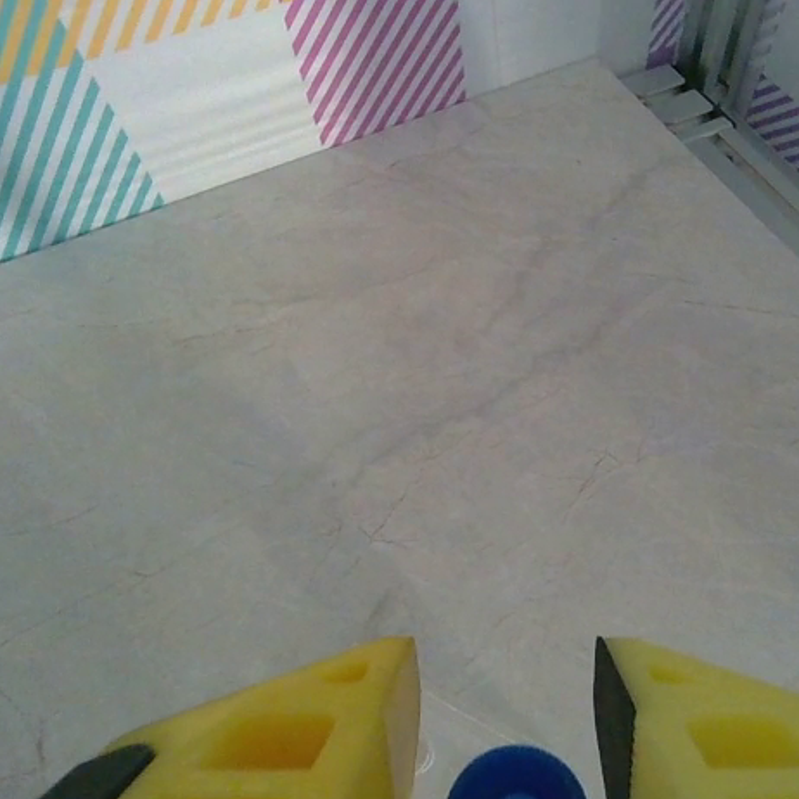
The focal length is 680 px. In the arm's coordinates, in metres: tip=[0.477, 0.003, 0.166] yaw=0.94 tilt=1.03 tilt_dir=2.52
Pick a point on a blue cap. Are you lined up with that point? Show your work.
Blue cap: at (517, 786)
Going straight down, the gripper lands at: (514, 772)
Offset right in the picture ≈ 0.002 m
Offset up in the picture ≈ -0.015 m
Picture right, in the arm's axes = (cos(yaw), sin(yaw)) = (cos(0.94), sin(0.94)) = (0.590, 0.808)
Picture up, in the arm's axes = (-sin(yaw), cos(yaw)) = (-0.808, 0.590)
Move = offset right * picture right + offset up * picture up = 0.002 * (0.590, 0.808) + (-0.015) * (-0.808, 0.590) = (0.013, -0.007) m
Target = tip + move = (0.477, 0.003) + (0.013, -0.007) = (0.490, -0.004) m
Length of the move = sqrt(0.013^2 + (-0.007)^2) = 0.015 m
Lined up (within 0.02 m)? 0.015 < 0.02, so yes
